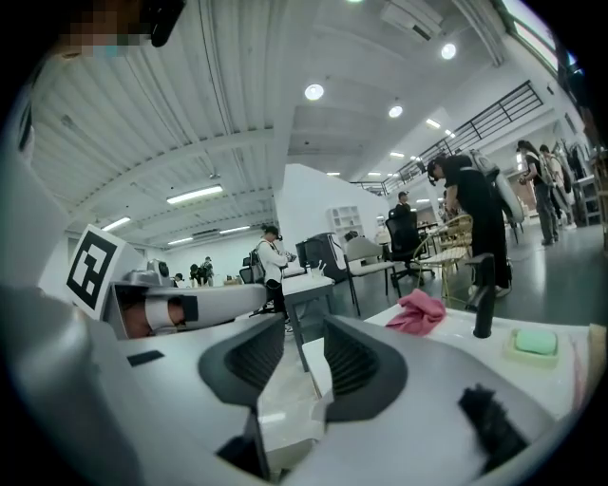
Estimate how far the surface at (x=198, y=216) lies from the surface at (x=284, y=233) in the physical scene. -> 9.6 feet
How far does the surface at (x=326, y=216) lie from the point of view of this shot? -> 12.9 feet
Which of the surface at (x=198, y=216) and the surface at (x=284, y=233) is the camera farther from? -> The surface at (x=198, y=216)
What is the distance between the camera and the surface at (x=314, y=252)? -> 9.1 feet
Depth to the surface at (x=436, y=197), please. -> 13.8 feet
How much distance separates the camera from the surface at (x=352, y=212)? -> 13.8 feet
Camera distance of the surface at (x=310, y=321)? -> 3.7 feet
